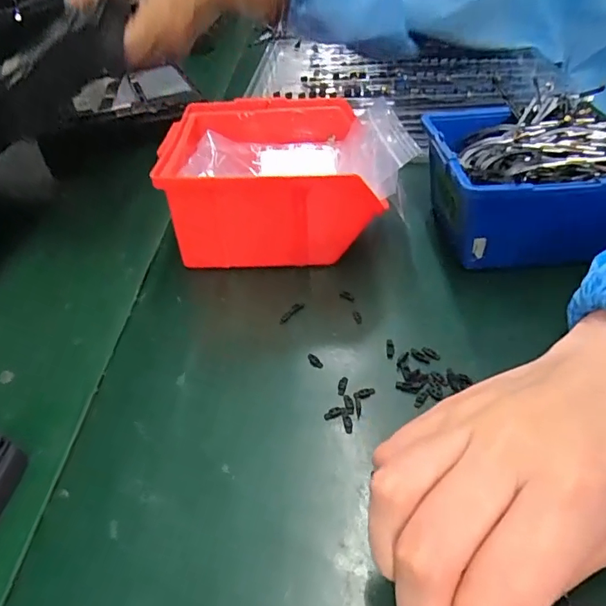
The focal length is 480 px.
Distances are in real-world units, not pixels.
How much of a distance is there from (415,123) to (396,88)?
0.152 feet

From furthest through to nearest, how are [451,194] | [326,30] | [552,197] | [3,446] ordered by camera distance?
1. [326,30]
2. [451,194]
3. [552,197]
4. [3,446]

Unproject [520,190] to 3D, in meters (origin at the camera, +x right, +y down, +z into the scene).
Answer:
(0.112, -0.058, 0.249)

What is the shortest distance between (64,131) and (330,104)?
0.911ft

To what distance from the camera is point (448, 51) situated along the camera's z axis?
0.453m

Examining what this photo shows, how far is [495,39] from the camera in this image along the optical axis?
436mm

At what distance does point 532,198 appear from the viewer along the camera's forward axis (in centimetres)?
25.3

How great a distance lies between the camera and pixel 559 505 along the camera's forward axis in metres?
0.128

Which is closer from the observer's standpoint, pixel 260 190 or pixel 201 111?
pixel 260 190

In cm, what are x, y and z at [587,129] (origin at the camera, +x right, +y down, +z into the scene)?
(17.2, -10.5, 29.1)

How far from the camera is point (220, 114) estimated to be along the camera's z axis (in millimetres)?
354

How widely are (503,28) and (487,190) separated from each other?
27.3cm

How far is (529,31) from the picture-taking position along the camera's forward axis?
1.487ft

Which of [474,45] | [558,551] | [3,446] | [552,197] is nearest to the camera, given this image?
[558,551]

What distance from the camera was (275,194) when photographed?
271 mm

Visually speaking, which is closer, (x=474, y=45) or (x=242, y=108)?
(x=242, y=108)

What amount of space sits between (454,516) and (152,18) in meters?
0.363

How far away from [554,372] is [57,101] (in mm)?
472

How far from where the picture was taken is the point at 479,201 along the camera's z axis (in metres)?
0.255

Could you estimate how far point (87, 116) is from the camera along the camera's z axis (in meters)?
0.465

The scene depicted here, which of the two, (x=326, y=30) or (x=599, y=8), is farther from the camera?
(x=599, y=8)

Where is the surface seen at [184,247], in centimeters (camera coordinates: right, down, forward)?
(-7.3, -3.4, 29.7)

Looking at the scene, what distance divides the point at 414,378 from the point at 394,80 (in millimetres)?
298
